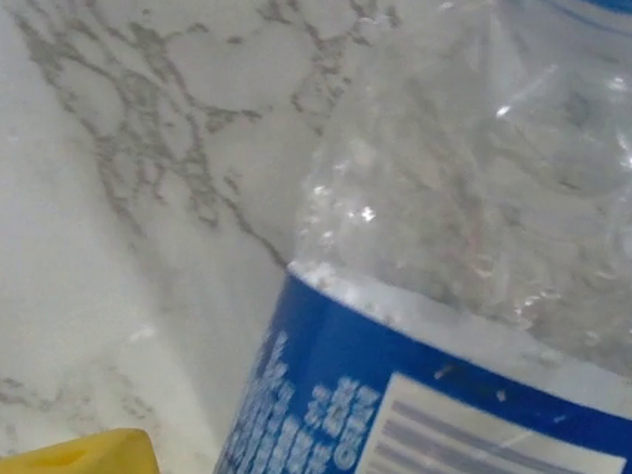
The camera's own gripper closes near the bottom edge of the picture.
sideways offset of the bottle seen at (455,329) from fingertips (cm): 0.6 to the right
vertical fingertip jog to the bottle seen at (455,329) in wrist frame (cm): 3.7 up
